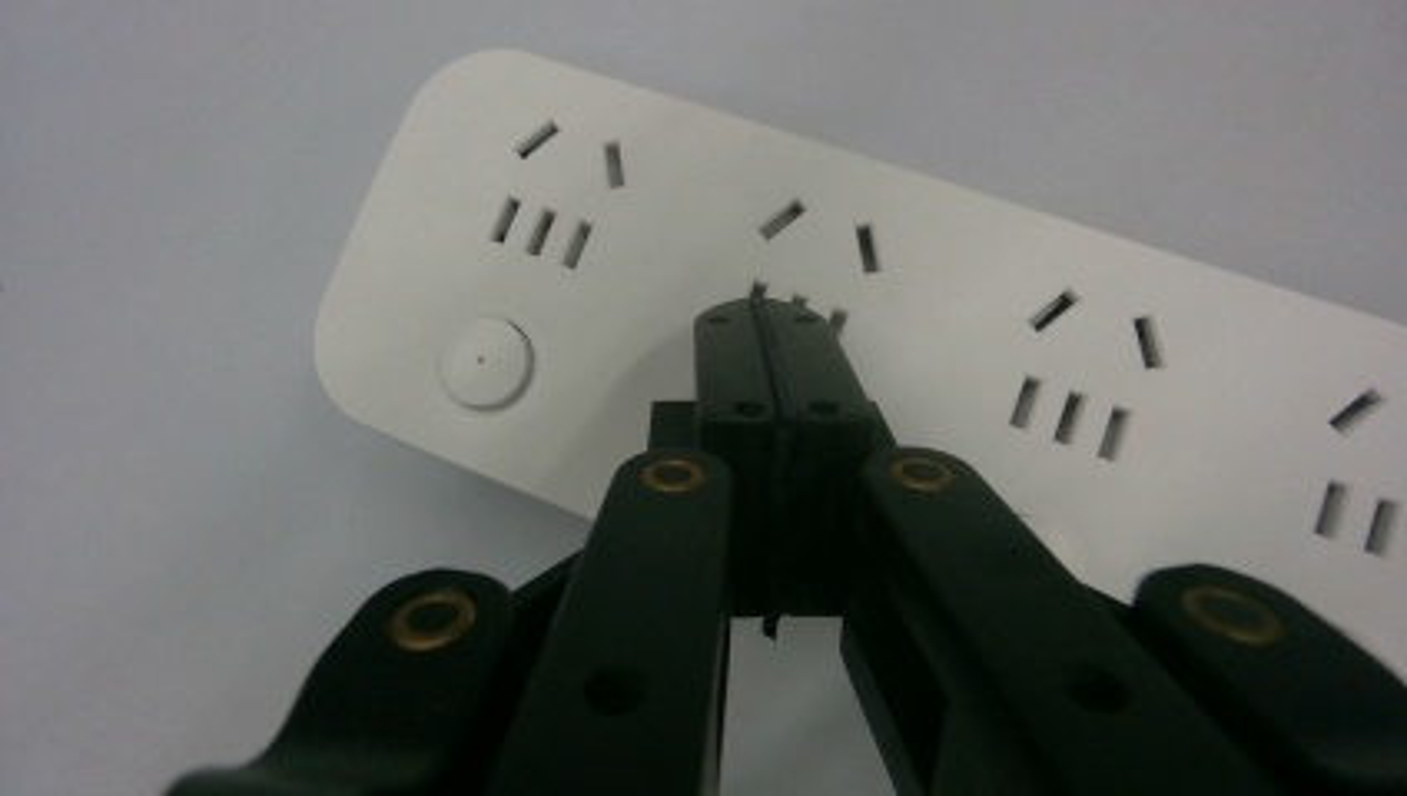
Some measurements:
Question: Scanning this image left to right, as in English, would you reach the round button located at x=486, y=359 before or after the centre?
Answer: before

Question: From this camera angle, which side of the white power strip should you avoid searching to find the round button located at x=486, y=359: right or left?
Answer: right

